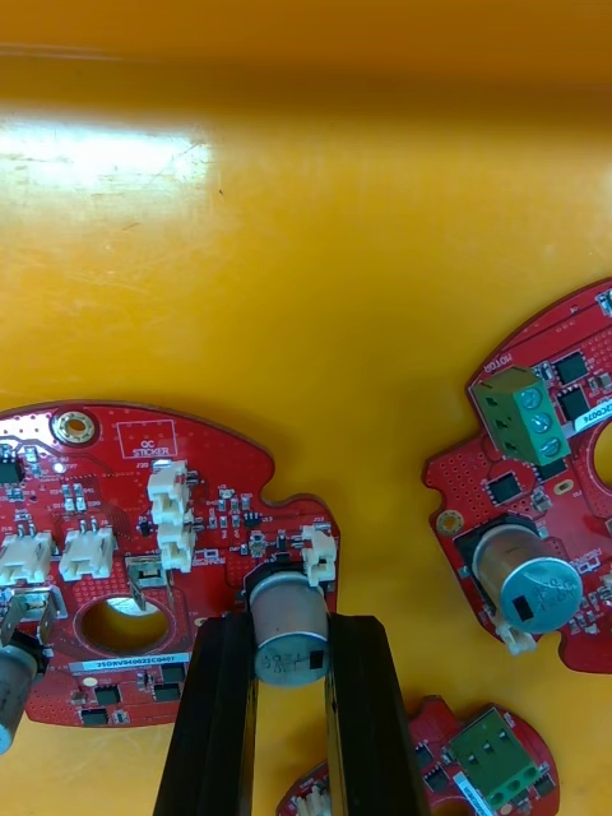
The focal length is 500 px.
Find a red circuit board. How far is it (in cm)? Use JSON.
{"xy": [226, 477], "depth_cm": 10.2}
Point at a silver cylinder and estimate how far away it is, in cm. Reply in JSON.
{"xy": [290, 625], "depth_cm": 9.5}
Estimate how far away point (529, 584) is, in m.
0.092
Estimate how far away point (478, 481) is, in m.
0.106
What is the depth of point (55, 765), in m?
0.126
